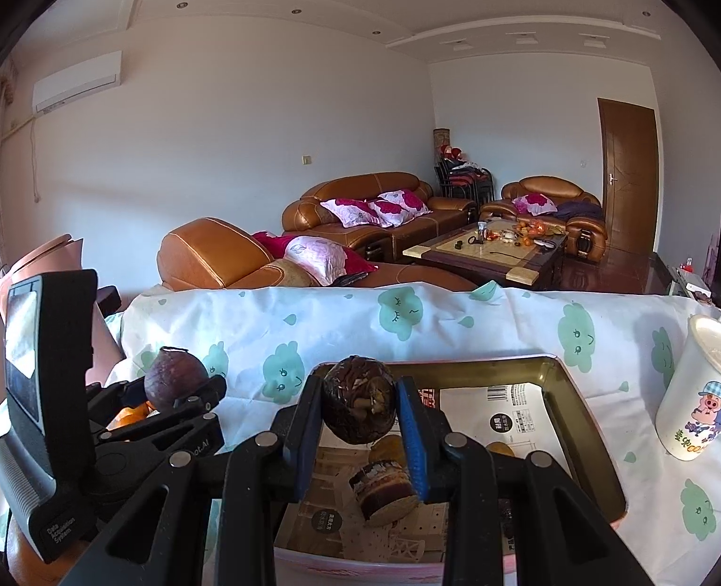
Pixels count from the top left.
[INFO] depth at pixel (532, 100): 9.4 feet
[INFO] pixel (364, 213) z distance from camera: 7.7 feet
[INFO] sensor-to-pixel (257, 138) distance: 7.3 feet
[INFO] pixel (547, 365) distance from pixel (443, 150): 14.1 feet
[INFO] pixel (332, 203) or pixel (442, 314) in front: Pixel (442, 314)
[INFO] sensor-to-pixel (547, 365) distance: 0.6 feet
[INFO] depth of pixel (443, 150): 12.3 feet
